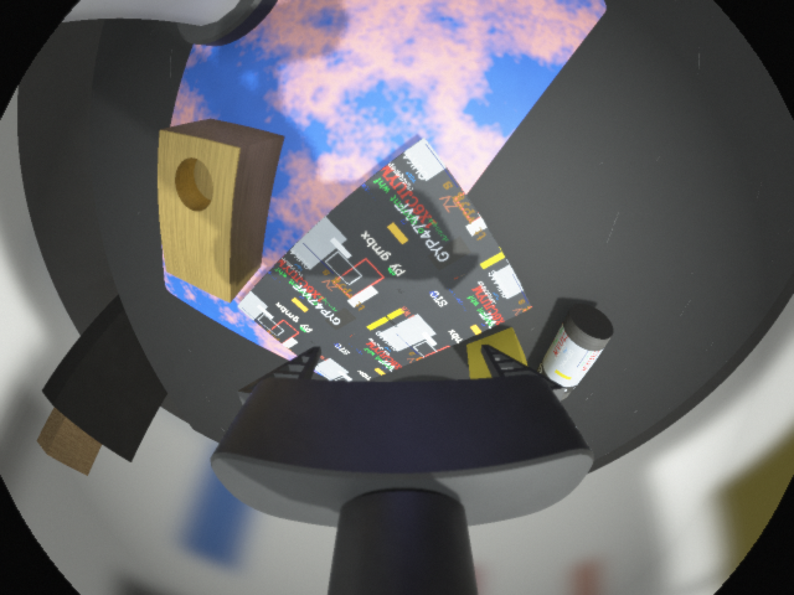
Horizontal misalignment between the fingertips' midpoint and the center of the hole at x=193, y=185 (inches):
6.7 inches
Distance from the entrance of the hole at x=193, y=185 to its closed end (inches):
0.8 inches
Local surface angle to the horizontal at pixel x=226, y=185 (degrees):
0 degrees
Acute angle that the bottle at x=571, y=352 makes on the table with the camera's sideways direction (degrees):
89 degrees
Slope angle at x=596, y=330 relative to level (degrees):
90 degrees
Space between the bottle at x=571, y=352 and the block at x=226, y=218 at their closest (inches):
10.4 inches
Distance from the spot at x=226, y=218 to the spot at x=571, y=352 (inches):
11.2 inches
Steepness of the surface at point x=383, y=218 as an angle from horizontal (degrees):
0 degrees
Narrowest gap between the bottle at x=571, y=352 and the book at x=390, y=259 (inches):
1.5 inches
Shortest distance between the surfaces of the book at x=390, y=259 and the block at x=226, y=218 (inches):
0.3 inches
